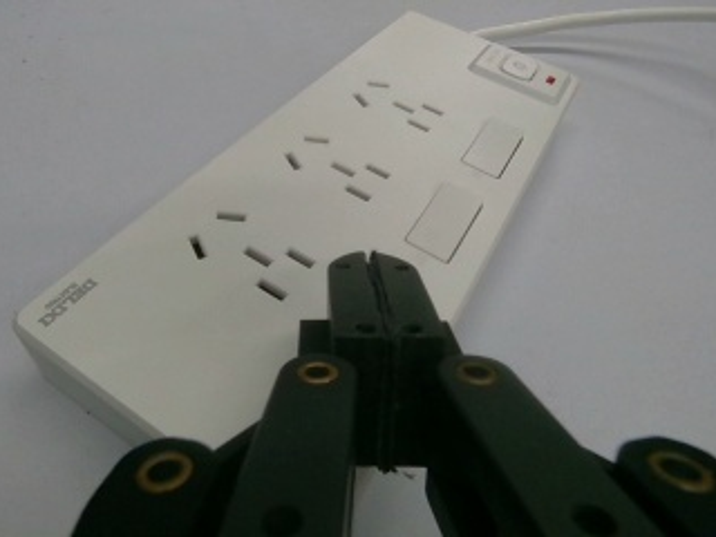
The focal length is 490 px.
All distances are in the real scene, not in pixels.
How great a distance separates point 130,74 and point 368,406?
7.62 inches

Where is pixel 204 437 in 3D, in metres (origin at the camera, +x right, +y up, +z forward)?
(-0.028, -0.031, 0.087)

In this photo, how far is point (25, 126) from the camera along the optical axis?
17.4cm

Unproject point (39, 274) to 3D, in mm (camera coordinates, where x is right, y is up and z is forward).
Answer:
(-96, -2, 138)

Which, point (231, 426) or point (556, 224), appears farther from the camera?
point (556, 224)

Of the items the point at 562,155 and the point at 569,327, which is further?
the point at 562,155

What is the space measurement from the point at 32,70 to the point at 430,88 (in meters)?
0.167

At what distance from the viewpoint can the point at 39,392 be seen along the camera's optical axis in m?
0.117

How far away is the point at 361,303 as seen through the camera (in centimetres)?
8.7

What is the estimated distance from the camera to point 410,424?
0.080 m

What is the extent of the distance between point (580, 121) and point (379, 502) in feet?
0.683

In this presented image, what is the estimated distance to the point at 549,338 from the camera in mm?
158

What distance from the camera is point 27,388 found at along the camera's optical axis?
0.117 meters

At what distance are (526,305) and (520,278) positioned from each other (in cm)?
1.1

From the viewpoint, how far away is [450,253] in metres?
0.139

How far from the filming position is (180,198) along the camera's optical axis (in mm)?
134

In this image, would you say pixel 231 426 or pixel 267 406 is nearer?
pixel 267 406
